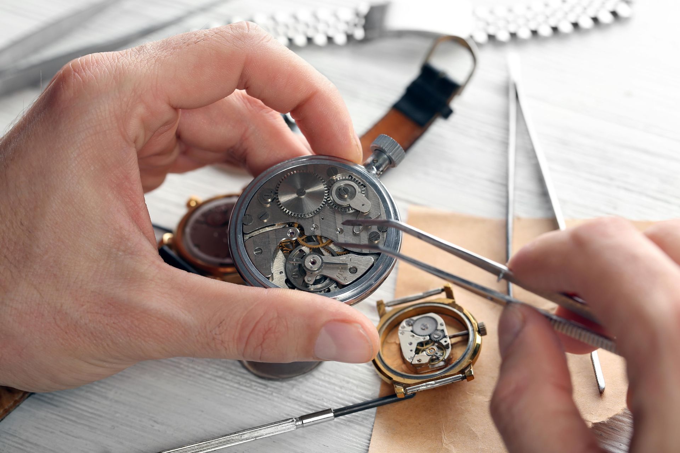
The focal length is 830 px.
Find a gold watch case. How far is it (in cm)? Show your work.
Position in the image: (439, 375)
Endpoints: (374, 365), (483, 323)
Size in pixels = sqrt((483 - 374)^2 + (365 - 323)^2) = 117 px
Real size: about 3.3 cm
Distance from the camera = focal length * real size / size in pixels = 830 * 3.3 / 117 = 23.4 cm
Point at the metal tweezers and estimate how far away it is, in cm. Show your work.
Position in the image: (543, 165)
Endpoints: (508, 56), (600, 390)
Size in pixels = sqrt((600 - 508)^2 + (390 - 56)^2) = 346 px
Real size: about 12.1 cm
Distance from the camera = focal length * real size / size in pixels = 830 * 12.1 / 346 = 29.0 cm
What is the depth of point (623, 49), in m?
0.315
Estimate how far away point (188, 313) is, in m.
0.203
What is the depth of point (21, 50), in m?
0.309
